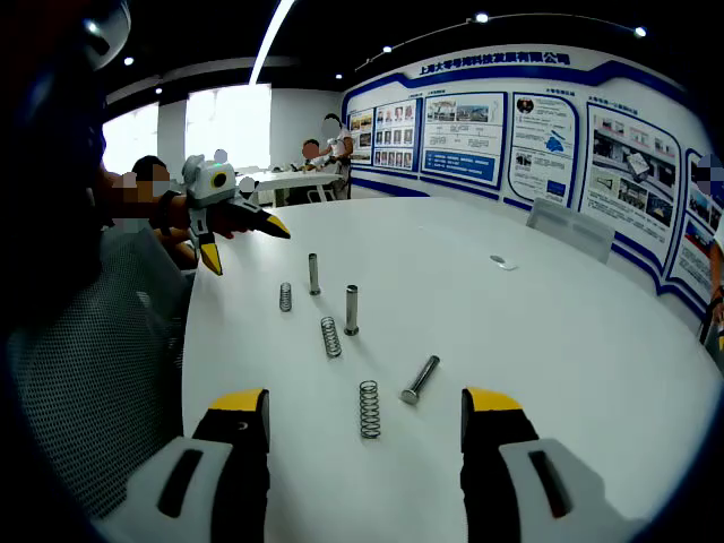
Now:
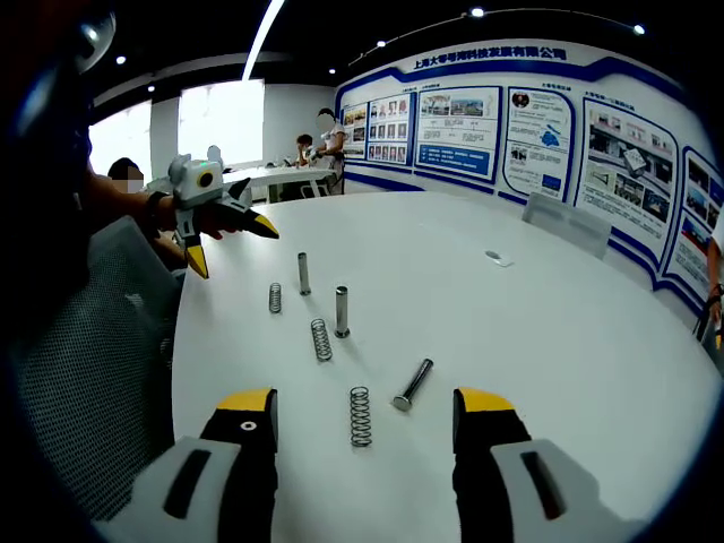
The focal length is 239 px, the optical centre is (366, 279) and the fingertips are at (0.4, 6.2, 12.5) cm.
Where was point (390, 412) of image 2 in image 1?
[398, 405]
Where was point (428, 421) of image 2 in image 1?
[434, 414]
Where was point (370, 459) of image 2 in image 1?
[377, 451]
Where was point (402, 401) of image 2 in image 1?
[410, 394]
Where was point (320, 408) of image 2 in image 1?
[330, 402]
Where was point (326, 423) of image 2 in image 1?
[335, 416]
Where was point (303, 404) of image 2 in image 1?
[311, 399]
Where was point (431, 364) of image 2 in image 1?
[437, 360]
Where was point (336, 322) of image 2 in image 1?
[346, 320]
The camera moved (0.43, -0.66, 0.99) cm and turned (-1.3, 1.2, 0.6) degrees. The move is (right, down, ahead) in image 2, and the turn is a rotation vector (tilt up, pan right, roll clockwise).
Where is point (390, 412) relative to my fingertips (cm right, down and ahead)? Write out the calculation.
Match in image 1: (398, 405)
Lens distortion: too large to triangulate
Estimated depth ≈ 17.7 cm
Right of the camera ≈ 2.0 cm
Down from the camera ≈ 11.1 cm
From the fingertips = (right, down, depth) - fingertips = (2.0, 11.1, 17.7) - (0.4, 6.2, 12.5) = (1.6, 4.9, 5.2) cm
Is that point where the fingertips would close? no
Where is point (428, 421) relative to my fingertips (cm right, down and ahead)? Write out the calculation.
Match in image 1: (434, 414)
Lens distortion: too large to triangulate
Estimated depth ≈ 16.8 cm
Right of the camera ≈ 5.1 cm
Down from the camera ≈ 11.7 cm
From the fingertips = (right, down, depth) - fingertips = (5.1, 11.7, 16.8) - (0.4, 6.2, 12.5) = (4.7, 5.5, 4.3) cm
Is that point where the fingertips would close? no
